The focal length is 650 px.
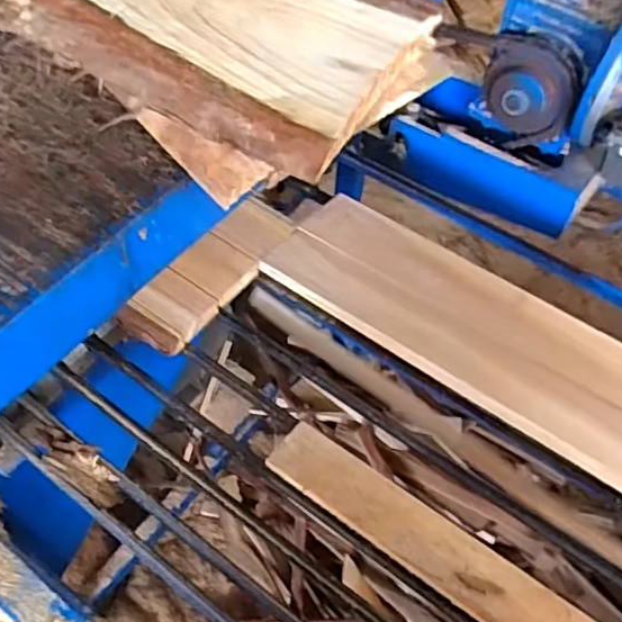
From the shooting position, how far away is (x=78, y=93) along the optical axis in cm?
65.9

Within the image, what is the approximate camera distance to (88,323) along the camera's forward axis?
572mm

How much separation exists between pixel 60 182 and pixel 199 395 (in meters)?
0.847

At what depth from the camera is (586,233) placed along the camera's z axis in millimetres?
1995

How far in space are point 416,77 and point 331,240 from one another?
18.7cm

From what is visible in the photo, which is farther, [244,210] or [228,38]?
[244,210]

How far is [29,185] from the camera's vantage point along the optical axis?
582mm

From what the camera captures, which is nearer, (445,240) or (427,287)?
(427,287)

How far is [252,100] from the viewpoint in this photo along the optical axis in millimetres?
559

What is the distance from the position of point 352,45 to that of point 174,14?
17.0cm

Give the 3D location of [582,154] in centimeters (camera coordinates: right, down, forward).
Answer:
(31.5, -17.7, 82.1)

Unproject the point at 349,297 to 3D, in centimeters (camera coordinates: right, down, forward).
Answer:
(3.8, -1.1, 70.0)

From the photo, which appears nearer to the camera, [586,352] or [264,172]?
[264,172]

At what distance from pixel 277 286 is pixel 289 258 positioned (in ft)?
0.110

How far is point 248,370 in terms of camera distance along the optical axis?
1.478 m

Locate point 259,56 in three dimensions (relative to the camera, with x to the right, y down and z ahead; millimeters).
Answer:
(-46, -209, 577)

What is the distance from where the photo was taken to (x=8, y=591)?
19.45 inches

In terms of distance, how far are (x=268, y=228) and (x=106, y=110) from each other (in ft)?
0.647

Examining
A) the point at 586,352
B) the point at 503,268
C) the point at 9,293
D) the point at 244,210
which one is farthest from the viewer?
the point at 503,268

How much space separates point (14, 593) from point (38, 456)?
0.125 meters

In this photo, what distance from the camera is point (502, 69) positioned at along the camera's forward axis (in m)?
0.801

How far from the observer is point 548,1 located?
0.774 m

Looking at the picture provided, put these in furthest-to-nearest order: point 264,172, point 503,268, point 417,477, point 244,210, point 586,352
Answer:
1. point 503,268
2. point 417,477
3. point 244,210
4. point 586,352
5. point 264,172
